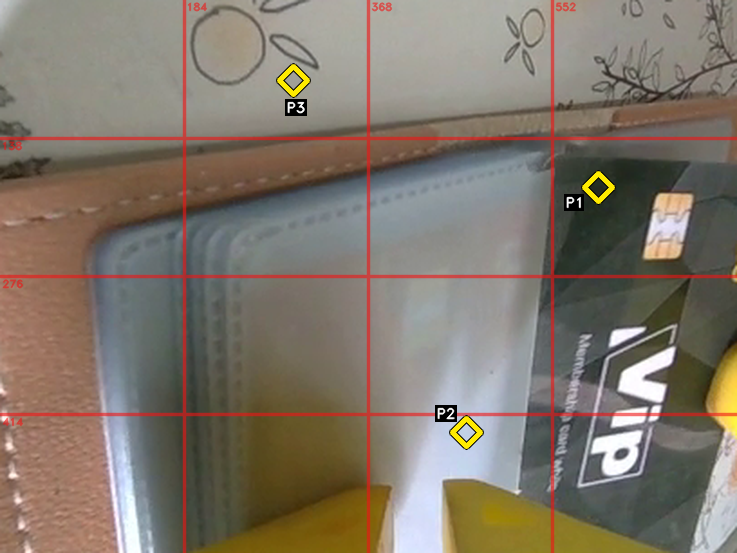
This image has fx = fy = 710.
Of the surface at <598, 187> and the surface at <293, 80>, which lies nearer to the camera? the surface at <293, 80>
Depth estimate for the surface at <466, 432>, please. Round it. 4 inches
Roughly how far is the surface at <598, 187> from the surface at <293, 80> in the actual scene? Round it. 2 inches
